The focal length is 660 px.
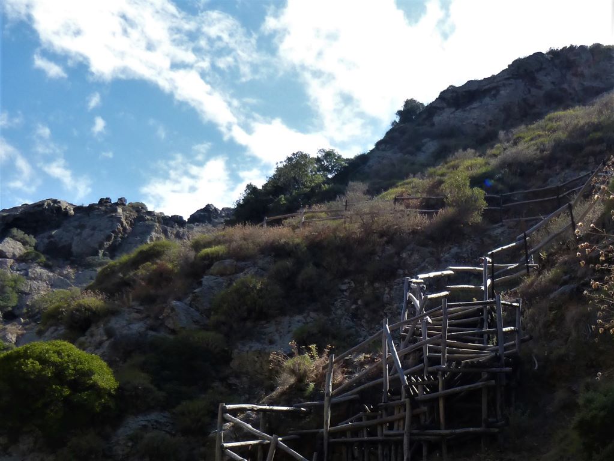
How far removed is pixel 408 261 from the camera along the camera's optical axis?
66.8 feet

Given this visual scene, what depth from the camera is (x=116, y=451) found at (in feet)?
46.9

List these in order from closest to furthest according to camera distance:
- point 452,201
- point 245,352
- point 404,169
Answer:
point 245,352 < point 452,201 < point 404,169

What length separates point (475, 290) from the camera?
16.6 meters

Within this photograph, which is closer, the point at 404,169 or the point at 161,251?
the point at 161,251

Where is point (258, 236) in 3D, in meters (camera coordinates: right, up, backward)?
(-1.66, -0.22, -23.00)

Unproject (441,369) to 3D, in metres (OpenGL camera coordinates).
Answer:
(2.05, -2.12, -10.13)

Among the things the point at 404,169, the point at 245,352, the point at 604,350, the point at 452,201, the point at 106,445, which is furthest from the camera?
the point at 404,169

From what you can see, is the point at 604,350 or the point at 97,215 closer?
the point at 604,350

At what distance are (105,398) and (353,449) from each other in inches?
250

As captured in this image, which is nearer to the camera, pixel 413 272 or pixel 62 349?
pixel 62 349

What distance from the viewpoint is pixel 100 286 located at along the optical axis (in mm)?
24078

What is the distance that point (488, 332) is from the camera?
36.4ft

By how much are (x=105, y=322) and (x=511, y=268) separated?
1188 centimetres

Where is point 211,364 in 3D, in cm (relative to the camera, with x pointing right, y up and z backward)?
(-250, -350, -1738)

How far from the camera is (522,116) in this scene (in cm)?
4056

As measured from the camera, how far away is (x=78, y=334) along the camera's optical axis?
19781mm

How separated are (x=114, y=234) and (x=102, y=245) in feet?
3.75

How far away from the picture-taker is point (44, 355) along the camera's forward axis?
1516 centimetres

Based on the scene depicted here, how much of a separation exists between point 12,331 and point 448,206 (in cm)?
1601

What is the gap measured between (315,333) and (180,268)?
22.1 ft

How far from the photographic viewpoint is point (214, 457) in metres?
13.6

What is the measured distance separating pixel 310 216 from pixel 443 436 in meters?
17.3
